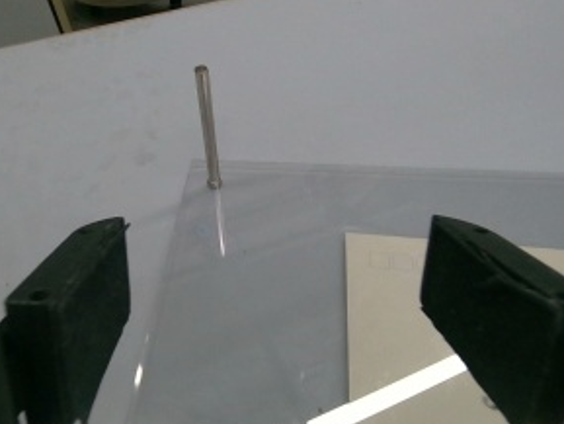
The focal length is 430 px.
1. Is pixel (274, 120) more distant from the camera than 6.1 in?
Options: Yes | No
Yes
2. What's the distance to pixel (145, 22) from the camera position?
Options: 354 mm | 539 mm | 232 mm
354 mm
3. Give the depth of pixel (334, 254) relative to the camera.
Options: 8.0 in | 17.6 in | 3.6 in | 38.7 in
8.0 in
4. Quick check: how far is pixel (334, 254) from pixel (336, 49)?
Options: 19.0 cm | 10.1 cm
19.0 cm
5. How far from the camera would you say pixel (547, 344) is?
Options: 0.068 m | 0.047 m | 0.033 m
0.068 m
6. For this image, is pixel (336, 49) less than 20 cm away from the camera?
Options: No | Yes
No
